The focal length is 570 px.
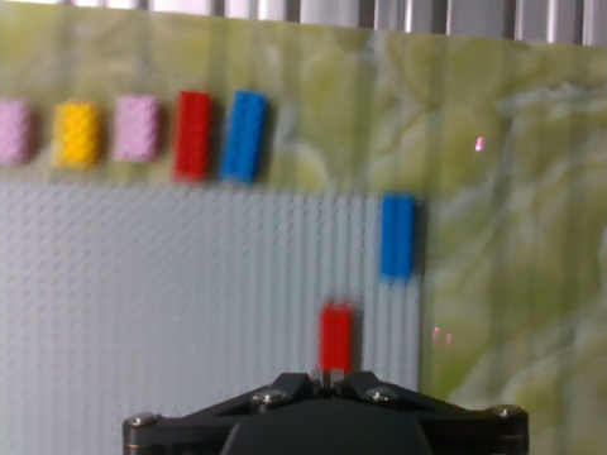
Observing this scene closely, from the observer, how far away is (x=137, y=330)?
311mm

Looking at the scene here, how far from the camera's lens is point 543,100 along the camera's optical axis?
307mm

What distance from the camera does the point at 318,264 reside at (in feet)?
1.015

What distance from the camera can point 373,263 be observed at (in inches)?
12.14

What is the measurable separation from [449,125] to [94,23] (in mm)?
197

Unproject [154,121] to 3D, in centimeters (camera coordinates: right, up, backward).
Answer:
(-7.8, 5.5, -30.5)

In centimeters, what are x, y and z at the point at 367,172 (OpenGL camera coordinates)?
(3.5, 3.0, -30.9)

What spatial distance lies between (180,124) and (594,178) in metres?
0.226

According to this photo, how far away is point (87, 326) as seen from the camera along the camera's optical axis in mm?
311

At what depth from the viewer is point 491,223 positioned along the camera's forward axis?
0.309 metres

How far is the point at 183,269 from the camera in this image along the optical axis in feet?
1.016

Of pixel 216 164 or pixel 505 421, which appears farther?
pixel 216 164

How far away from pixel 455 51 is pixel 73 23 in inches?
8.02

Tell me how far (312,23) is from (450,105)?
87 millimetres

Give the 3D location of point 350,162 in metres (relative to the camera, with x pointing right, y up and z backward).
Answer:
(0.026, 0.035, -0.309)

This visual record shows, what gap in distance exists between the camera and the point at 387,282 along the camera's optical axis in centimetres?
30.5

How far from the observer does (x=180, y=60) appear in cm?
30.9

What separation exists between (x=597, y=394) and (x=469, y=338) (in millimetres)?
79

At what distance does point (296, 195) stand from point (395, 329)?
0.298 feet

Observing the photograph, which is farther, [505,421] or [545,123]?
[545,123]

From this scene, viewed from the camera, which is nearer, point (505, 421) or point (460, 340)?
point (505, 421)
